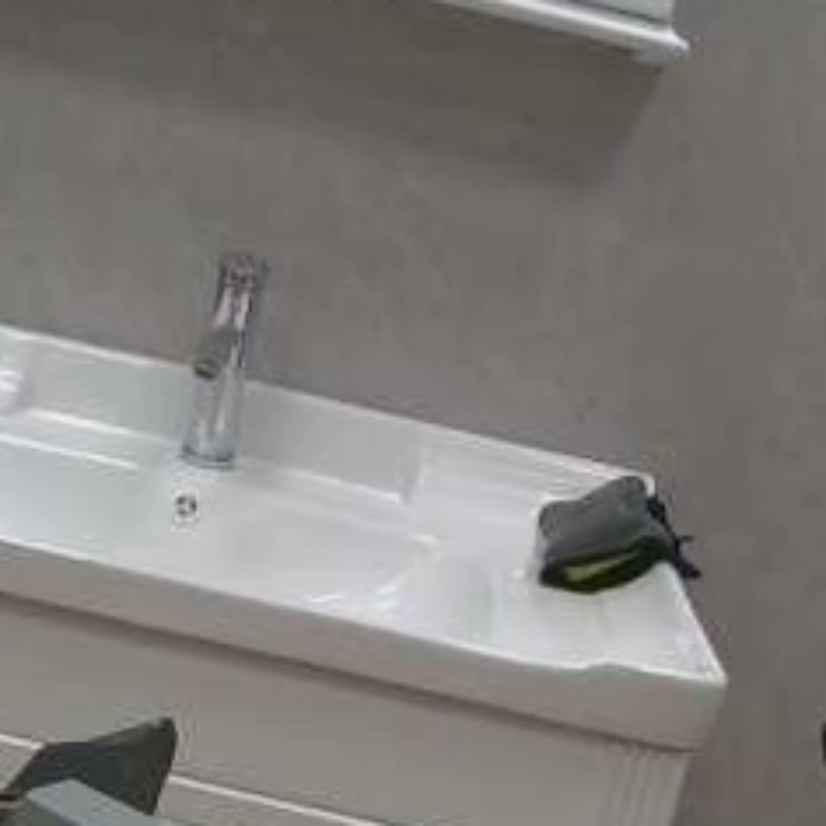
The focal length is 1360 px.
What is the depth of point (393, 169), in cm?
121.7
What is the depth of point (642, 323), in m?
1.236
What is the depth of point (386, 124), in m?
1.209
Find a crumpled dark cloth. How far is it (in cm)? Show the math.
Pixel: (600, 533)
Opposite edges: (536, 544), (671, 524)
Size in the image = √((671 - 536)² + (544 - 524)²) = 136 px
True size ≈ 11.1 cm
Depth = focal length · true size / size in the image = 1360 · 11.1 / 136 = 111.0 cm
